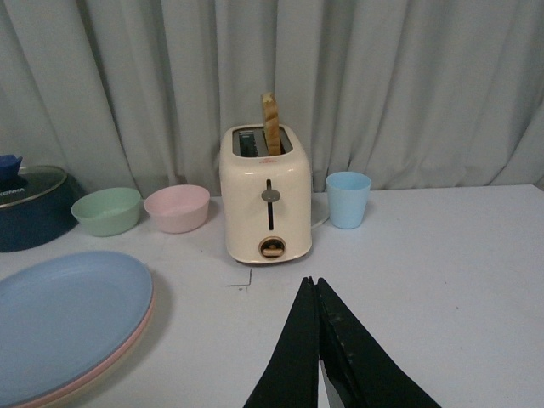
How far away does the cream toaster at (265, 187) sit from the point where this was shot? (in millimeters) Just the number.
449
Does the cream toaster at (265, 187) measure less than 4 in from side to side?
no
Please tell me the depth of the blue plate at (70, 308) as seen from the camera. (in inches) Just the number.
17.7
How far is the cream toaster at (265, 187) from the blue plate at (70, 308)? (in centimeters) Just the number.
30.8
